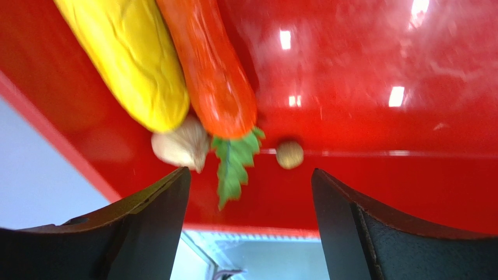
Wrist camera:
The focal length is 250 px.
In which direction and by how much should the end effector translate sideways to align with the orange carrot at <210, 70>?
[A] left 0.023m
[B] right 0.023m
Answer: [A] left 0.023m
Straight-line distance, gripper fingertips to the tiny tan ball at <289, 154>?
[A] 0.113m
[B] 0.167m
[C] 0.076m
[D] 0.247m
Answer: [C] 0.076m
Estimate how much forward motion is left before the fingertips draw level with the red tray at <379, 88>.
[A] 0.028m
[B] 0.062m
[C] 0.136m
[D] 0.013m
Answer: [B] 0.062m
